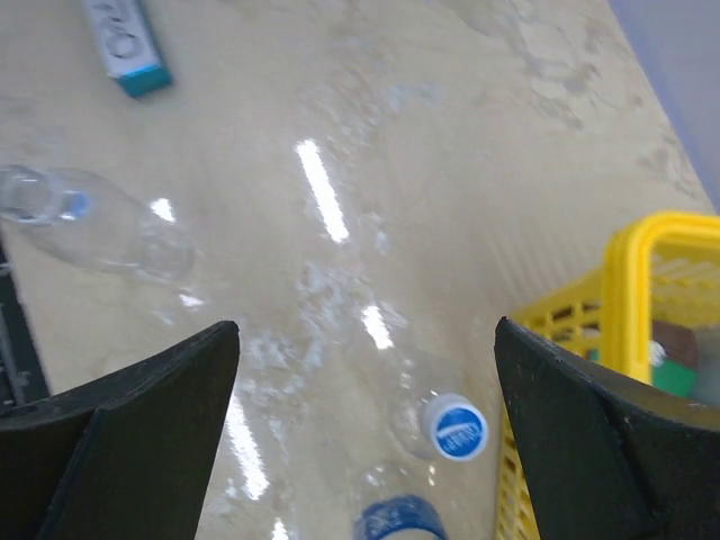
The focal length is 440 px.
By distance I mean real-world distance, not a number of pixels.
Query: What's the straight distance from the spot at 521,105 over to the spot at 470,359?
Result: around 28.1 centimeters
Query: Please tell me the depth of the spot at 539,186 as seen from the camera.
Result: around 46.9 centimeters
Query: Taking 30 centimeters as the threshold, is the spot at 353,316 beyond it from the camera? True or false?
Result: true
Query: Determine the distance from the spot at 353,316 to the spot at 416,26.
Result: around 32.8 centimeters
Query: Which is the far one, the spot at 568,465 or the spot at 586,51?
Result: the spot at 586,51
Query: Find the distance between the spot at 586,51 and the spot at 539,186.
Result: around 17.5 centimeters
